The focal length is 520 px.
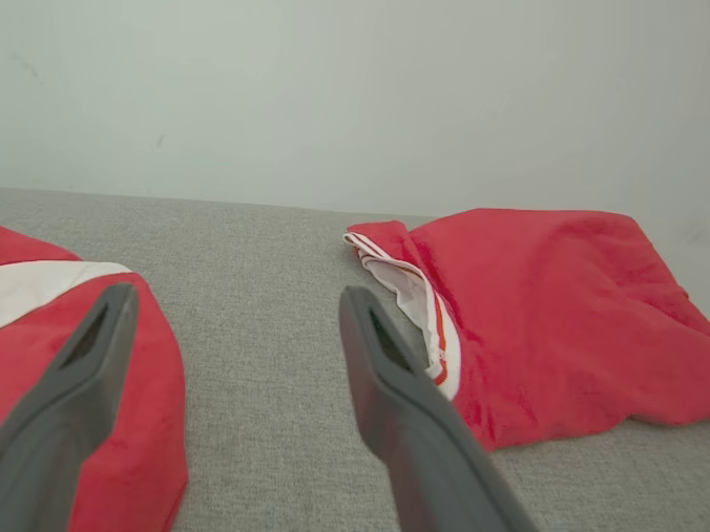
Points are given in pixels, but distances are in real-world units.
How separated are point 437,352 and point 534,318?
75mm

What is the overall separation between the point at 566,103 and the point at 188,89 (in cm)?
45.0

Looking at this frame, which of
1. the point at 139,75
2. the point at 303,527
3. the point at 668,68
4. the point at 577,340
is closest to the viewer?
the point at 303,527

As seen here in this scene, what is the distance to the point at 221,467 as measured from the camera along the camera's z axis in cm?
20.1

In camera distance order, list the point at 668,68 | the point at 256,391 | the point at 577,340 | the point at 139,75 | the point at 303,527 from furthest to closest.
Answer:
the point at 668,68 > the point at 139,75 > the point at 577,340 > the point at 256,391 > the point at 303,527

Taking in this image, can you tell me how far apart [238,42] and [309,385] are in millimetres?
467

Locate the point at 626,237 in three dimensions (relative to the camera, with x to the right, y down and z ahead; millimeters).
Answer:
(177, -19, 387)

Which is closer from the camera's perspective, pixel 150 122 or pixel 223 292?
pixel 223 292

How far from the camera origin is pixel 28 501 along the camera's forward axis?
5.6 cm

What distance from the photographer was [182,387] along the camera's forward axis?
20.1cm

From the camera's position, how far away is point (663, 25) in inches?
25.46

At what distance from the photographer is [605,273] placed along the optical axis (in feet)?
1.177

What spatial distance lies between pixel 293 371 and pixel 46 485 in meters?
0.197

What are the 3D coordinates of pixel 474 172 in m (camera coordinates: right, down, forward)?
(0.143, -0.118, 0.693)

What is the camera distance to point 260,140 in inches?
24.83

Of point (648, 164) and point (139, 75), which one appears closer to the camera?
point (139, 75)

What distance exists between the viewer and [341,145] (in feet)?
2.131

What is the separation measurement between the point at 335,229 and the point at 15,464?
1.192 ft

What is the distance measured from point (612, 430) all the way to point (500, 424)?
7.0cm

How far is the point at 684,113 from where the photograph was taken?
0.700 meters

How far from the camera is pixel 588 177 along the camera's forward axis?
28.37 inches

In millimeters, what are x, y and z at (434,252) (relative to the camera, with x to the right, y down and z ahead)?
(46, -8, 337)

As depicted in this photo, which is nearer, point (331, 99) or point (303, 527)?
point (303, 527)
